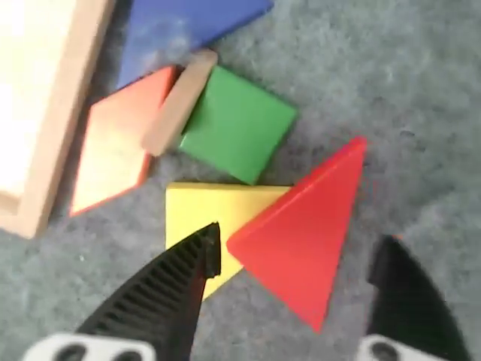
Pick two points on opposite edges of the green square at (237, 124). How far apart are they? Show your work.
Physical size ≈ 3.5 cm
Endpoints: (216, 167), (257, 87)
Size in pixels = √((257 - 216)² + (167 - 87)²) = 90 px
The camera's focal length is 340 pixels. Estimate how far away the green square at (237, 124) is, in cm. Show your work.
Depth = focal length · physical size / size in pixels = 340 · 3.5 / 90 = 13.2 cm
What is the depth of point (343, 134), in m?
0.14
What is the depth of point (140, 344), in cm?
7.3
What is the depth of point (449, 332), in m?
0.08
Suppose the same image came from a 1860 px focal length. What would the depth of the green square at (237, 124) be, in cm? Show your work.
Depth = focal length · physical size / size in pixels = 1860 · 3.5 / 90 = 72.3 cm
